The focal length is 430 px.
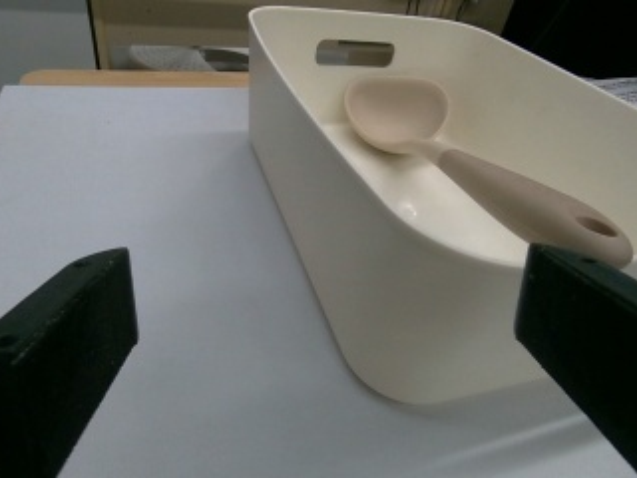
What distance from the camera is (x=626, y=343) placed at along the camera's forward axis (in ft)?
0.244

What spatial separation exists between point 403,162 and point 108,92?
0.869 feet

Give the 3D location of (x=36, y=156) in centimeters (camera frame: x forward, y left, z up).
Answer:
(28.2, 19.5, 5.7)

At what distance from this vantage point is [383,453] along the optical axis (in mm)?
175

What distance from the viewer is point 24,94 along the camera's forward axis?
1.122ft

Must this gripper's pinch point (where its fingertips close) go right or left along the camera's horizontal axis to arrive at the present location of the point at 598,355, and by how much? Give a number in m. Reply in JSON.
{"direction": "right", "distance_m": 0.049}

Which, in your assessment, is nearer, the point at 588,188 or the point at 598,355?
the point at 598,355

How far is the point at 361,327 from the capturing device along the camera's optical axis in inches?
7.09

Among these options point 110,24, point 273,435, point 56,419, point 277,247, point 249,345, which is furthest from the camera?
point 110,24

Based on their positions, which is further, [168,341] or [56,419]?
[168,341]

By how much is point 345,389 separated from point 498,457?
2.63 inches

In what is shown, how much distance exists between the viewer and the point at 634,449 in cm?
7.4

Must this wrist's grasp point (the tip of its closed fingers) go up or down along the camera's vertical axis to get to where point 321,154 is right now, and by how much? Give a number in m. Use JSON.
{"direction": "up", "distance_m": 0.042}

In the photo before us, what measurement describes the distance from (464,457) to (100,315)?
6.37 inches

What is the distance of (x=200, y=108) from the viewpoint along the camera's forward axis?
37.5cm

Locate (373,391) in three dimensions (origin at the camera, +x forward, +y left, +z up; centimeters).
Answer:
(19.5, -2.4, -6.8)

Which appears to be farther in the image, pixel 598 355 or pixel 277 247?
pixel 277 247

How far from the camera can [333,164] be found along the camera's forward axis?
168 millimetres

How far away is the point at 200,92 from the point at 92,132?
0.391 ft

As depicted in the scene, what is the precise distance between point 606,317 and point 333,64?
345 millimetres

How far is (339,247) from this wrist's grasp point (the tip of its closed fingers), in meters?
0.068

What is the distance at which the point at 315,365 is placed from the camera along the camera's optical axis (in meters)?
0.199

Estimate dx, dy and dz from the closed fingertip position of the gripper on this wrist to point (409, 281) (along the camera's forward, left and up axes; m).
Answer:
(0.033, -0.030, -0.007)

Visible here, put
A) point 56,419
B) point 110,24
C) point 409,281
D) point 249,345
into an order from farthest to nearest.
point 110,24, point 249,345, point 409,281, point 56,419

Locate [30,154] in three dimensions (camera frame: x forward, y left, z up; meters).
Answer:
(0.282, 0.199, 0.059)

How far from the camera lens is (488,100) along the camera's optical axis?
35.6 cm

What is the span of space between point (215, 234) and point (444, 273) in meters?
0.156
